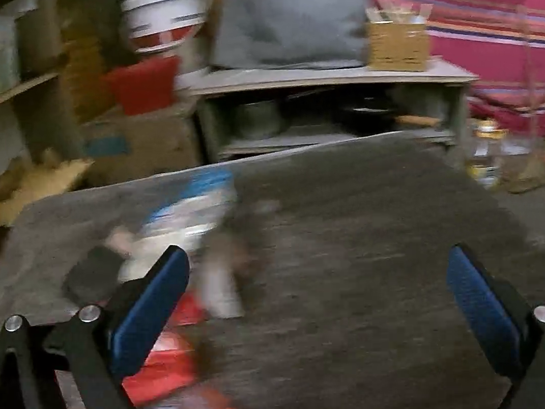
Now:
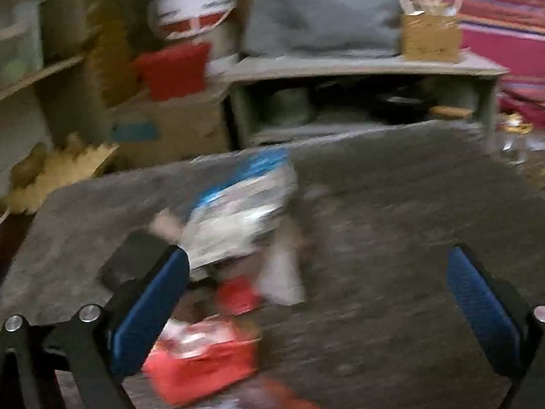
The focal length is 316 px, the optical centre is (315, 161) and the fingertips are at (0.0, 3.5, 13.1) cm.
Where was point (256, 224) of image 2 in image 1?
[191, 242]
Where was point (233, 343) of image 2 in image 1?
[173, 352]
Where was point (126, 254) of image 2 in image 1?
[88, 268]
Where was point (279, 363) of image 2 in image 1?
[219, 373]
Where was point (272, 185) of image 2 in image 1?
[210, 204]
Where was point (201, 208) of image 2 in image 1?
[149, 225]
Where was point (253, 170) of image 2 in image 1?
[196, 189]
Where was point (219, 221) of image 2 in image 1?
[161, 238]
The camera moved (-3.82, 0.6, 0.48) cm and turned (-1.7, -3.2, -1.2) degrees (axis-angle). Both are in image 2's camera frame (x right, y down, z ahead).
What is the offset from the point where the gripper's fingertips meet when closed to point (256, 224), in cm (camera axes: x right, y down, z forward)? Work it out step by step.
Match in image 1: (191, 242)
Lens distortion: too large to triangulate
Depth by eye ≈ 21.8 cm
Right of the camera ≈ -4.2 cm
Down from the camera ≈ 4.5 cm
Offset = (right, down, depth) - fingertips = (-4.2, 4.5, 21.8) - (0.0, 3.5, 13.1) = (-4.2, 1.0, 8.7) cm
Between the fingers? no
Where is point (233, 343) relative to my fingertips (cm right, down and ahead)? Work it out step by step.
Match in image 1: (173, 352)
Lens distortion: too large to triangulate
Depth by eye ≈ 17.2 cm
Right of the camera ≈ -5.3 cm
Down from the camera ≈ 11.7 cm
Offset = (right, down, depth) - fingertips = (-5.3, 11.7, 17.2) - (0.0, 3.5, 13.1) = (-5.3, 8.2, 4.1) cm
Between the fingers? no
